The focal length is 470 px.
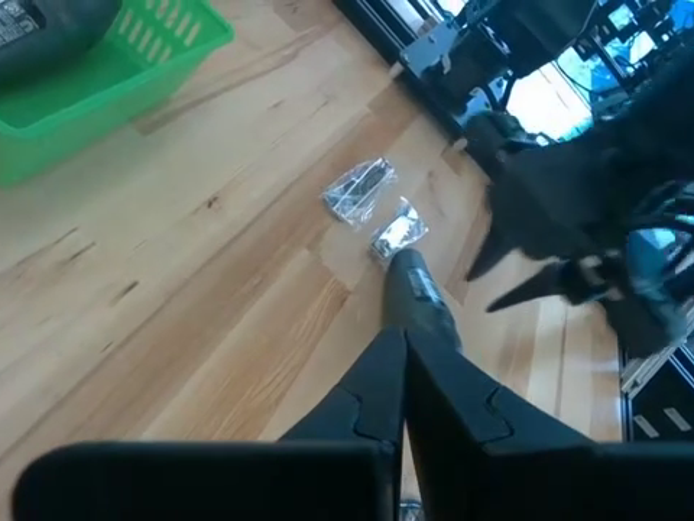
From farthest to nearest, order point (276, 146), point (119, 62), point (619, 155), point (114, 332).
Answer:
point (276, 146) → point (119, 62) → point (619, 155) → point (114, 332)

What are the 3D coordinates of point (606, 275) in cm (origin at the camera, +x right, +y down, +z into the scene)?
(15.0, 0.9, 26.3)

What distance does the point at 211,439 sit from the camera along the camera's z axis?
0.707 ft

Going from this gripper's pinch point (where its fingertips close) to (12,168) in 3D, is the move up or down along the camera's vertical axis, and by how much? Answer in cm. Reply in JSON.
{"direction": "up", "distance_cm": 5.8}

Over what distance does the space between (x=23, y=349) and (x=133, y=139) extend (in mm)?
129

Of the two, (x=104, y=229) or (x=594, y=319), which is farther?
(x=594, y=319)

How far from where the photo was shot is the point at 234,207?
0.947ft

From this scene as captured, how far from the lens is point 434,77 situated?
0.508 metres

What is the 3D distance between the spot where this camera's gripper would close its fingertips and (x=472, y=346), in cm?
27.8

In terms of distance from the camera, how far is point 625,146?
0.772ft

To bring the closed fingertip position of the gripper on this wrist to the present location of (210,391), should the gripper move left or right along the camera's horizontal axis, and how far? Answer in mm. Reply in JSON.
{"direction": "left", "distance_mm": 80}

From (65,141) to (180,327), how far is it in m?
0.099

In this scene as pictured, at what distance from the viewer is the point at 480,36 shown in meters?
0.467

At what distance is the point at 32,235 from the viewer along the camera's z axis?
21.0cm

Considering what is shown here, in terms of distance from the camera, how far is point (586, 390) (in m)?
0.447

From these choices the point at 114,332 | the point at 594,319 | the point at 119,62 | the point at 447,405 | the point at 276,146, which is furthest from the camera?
the point at 594,319

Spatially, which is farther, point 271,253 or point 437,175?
point 437,175

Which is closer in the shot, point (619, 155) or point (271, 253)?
point (619, 155)

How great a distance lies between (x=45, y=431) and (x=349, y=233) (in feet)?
0.710

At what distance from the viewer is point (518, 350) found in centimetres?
40.5

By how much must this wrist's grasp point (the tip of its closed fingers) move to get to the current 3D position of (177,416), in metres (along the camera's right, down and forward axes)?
(-0.091, 0.049, 0.102)

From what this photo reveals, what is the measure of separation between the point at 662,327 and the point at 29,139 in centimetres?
29.9

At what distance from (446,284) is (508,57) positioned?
25.3 centimetres

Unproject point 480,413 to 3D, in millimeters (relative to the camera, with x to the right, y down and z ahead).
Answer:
(19, 21, 64)

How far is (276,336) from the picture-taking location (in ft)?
0.863

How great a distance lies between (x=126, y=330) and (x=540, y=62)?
44.3 cm

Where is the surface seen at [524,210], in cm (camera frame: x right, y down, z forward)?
(9.1, -2.6, 23.7)
